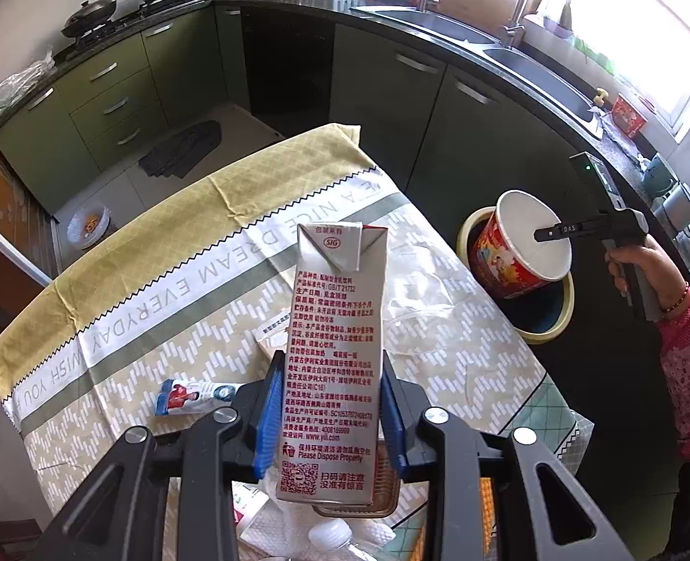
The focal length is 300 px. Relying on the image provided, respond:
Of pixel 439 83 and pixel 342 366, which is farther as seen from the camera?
pixel 439 83

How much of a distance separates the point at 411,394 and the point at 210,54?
1816mm

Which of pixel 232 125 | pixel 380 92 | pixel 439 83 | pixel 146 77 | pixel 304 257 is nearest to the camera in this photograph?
pixel 304 257

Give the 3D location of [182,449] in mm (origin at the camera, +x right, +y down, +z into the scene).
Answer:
(-44, 46, 63)

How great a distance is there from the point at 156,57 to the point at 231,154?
717 millimetres

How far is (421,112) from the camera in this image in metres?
0.73

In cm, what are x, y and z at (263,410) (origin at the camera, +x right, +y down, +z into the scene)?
(-2.4, 3.8, 8.0)

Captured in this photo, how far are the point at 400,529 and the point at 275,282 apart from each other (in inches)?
10.92

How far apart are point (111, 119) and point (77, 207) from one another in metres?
0.56

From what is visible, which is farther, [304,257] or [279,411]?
[304,257]

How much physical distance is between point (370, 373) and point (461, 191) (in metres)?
0.84

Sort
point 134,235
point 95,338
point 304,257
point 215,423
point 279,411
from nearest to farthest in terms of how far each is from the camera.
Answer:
point 215,423 < point 279,411 < point 304,257 < point 95,338 < point 134,235

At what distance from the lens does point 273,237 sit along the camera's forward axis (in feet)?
1.06

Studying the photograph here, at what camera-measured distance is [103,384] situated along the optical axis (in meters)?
0.23

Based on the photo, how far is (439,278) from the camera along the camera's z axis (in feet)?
1.06

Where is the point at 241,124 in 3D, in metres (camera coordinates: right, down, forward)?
(-0.589, -0.913, 1.500)

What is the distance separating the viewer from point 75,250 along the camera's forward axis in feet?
3.33

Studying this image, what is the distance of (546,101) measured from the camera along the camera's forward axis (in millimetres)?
470

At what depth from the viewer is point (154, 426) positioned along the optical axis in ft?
0.72

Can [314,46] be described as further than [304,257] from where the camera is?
Yes

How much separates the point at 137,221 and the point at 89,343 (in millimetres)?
156

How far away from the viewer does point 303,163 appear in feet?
1.20

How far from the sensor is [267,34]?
884 mm
